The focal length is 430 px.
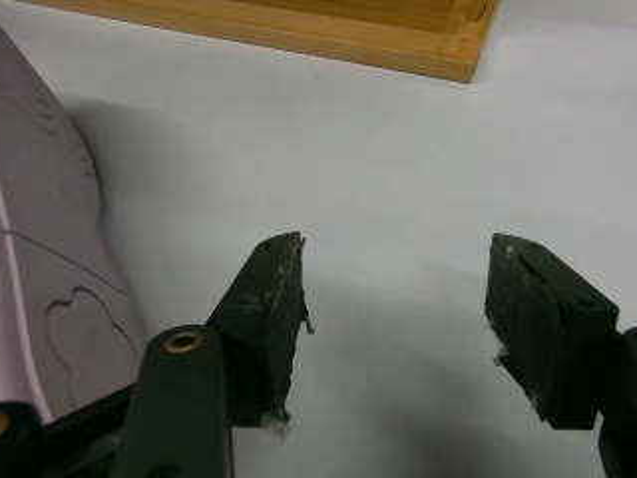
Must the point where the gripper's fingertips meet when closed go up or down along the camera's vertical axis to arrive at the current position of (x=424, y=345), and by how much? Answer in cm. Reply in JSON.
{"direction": "down", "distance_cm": 2.4}

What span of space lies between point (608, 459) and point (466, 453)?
46 millimetres

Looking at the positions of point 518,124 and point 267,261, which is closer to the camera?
point 267,261

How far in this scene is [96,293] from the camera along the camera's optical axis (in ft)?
0.379

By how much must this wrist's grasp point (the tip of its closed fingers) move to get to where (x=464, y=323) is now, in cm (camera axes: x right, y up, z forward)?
(2.4, -1.8, 1.3)

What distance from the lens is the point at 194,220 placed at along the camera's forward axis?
0.524 ft

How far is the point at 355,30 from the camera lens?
0.202m

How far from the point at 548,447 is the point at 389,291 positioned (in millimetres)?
59

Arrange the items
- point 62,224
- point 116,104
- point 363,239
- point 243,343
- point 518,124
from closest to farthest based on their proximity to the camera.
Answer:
point 243,343, point 62,224, point 363,239, point 518,124, point 116,104

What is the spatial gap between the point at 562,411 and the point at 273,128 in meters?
0.148

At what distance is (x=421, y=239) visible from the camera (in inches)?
5.61

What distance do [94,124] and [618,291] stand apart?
213 millimetres

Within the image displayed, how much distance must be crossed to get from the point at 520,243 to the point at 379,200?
0.071 meters

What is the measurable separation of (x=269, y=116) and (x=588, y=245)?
0.435ft

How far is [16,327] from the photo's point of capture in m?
0.085

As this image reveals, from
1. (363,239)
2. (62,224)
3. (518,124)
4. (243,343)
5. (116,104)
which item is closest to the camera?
(243,343)

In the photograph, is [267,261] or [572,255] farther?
[572,255]

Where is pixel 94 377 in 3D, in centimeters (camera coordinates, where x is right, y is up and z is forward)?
(-4.7, -2.9, 9.6)

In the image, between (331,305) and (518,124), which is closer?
(331,305)

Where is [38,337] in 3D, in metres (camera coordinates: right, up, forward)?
(-0.053, -0.019, 0.086)

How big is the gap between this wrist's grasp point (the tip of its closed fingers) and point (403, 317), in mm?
25

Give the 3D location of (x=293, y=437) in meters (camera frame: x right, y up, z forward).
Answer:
(-0.006, -0.052, 0.113)

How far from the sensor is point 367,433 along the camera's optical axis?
111 mm

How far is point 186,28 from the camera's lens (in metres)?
0.233

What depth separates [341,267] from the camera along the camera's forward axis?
140 millimetres

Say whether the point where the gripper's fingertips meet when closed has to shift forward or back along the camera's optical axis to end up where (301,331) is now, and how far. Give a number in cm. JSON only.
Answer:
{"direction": "forward", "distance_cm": 1.9}

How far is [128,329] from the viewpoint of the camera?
0.123 m
